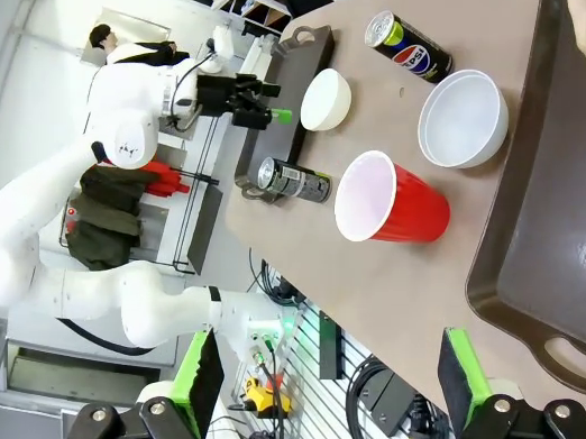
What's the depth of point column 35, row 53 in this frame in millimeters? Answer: The camera is 3283 millimetres from point column 35, row 53.
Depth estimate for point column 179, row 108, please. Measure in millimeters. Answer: The camera is 610 millimetres from point column 179, row 108.
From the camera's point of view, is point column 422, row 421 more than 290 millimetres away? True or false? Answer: true
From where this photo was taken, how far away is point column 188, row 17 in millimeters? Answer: I'd estimate 3805 millimetres.
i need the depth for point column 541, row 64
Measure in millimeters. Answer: Roughly 346 millimetres.
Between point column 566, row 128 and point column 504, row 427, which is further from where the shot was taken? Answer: My answer is point column 566, row 128.
